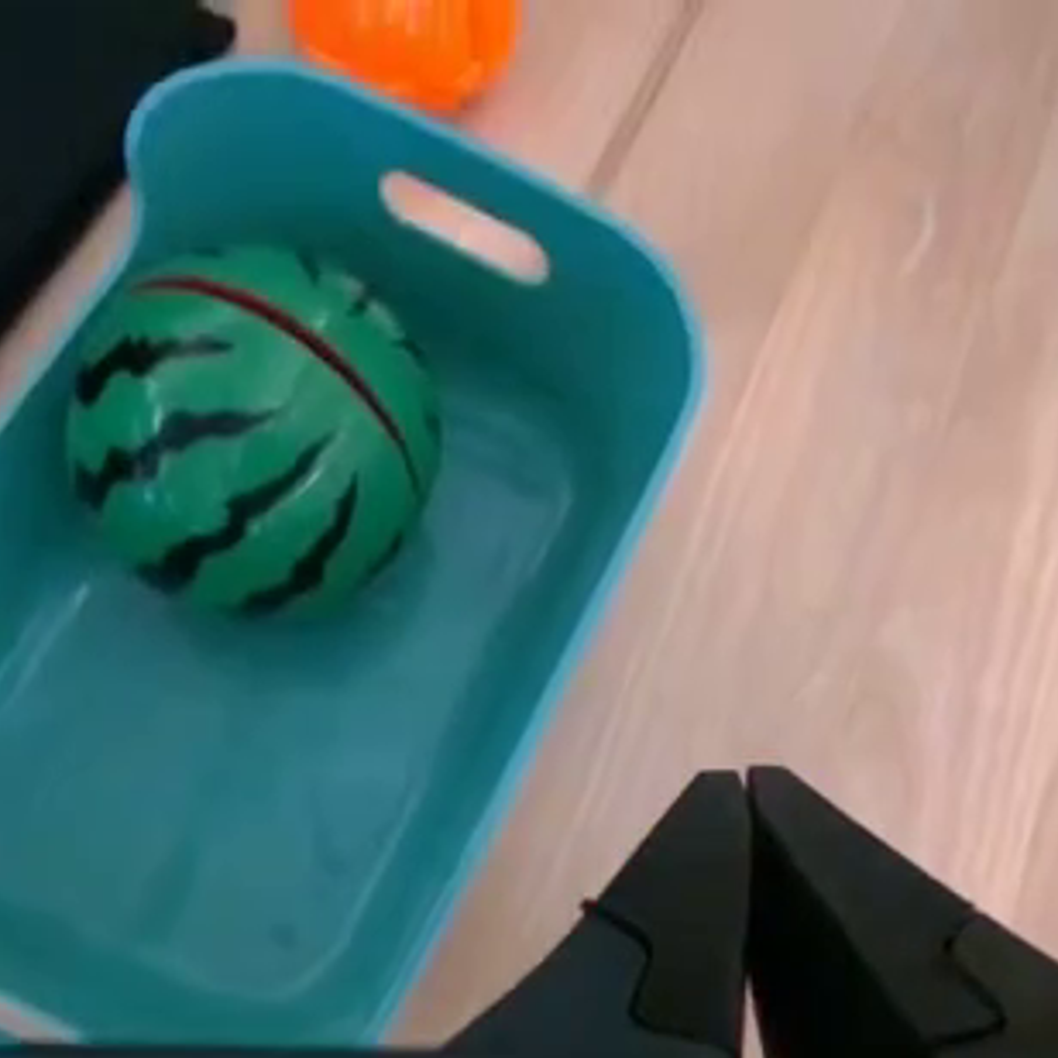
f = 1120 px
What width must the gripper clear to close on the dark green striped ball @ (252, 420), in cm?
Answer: 5.7 cm
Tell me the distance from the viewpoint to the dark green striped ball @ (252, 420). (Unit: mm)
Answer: 162 mm
